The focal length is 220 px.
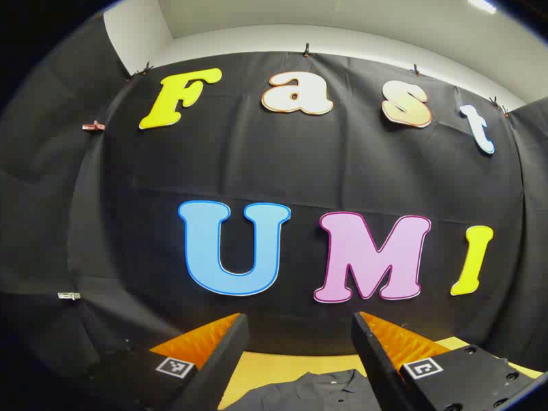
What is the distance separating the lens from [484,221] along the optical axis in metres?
0.522

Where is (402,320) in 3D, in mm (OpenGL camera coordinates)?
(427, -445, -549)

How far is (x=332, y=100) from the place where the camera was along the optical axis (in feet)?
2.076

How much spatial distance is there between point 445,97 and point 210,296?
125.3 cm

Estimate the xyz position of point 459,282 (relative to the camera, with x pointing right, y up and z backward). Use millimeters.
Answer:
(648, -303, -514)

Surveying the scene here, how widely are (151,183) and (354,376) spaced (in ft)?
3.169

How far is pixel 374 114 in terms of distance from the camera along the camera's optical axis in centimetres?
61.3

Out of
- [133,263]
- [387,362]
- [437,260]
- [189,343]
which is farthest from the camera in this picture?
[133,263]

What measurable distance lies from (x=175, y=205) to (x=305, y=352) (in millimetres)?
730

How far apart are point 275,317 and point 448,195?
28.74 inches

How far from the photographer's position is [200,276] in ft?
1.998

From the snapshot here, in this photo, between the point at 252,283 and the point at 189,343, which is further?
the point at 252,283

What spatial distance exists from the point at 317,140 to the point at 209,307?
0.688m

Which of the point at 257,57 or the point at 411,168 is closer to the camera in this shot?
the point at 411,168

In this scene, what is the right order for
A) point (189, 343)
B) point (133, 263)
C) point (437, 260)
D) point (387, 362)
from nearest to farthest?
point (387, 362), point (189, 343), point (437, 260), point (133, 263)

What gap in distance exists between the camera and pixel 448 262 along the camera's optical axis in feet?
1.741

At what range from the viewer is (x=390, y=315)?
1.822 ft

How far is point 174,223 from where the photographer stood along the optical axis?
0.626 metres

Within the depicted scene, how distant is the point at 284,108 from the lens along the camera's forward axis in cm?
63.8

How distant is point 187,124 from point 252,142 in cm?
25.1

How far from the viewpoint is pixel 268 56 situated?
68.1cm

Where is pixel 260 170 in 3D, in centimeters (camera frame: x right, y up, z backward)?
(-4.0, 11.4, -62.2)

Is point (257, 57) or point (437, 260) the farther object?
point (257, 57)
